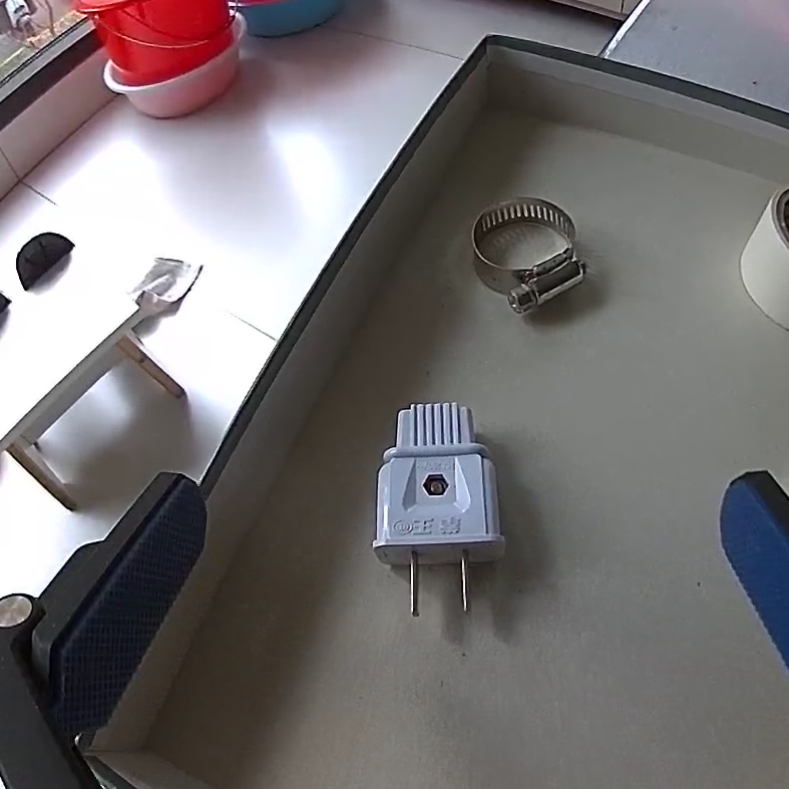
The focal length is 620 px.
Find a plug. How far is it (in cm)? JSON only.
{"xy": [435, 479], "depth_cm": 15.1}
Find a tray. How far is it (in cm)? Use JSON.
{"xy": [603, 742], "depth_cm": 12.3}
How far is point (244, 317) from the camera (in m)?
0.857
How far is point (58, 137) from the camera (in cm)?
112.1
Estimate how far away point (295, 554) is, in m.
0.153
